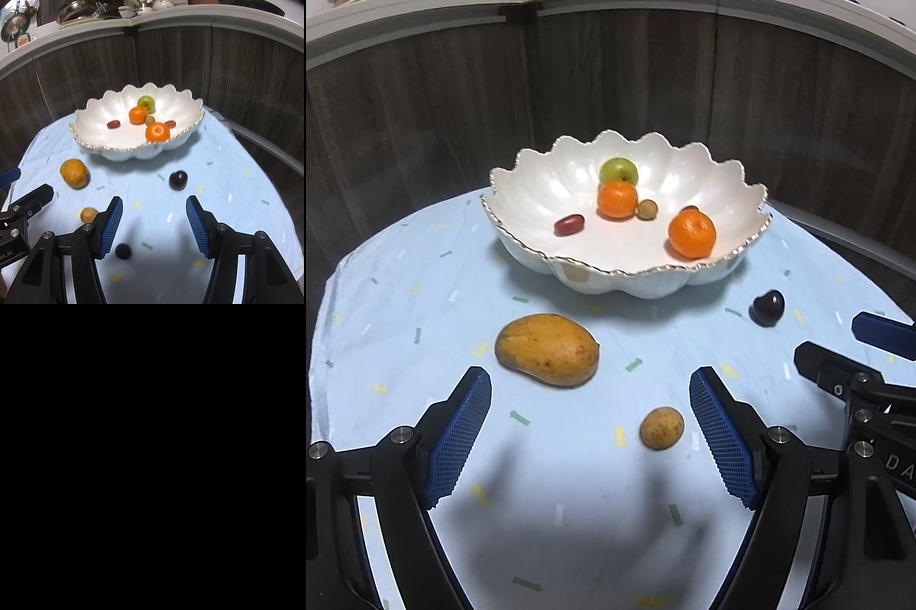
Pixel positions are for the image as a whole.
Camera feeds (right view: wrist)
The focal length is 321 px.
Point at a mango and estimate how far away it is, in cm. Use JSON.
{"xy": [547, 349], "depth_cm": 20.1}
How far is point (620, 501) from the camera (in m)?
0.155
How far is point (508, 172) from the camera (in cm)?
33.1
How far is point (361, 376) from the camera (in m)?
0.209
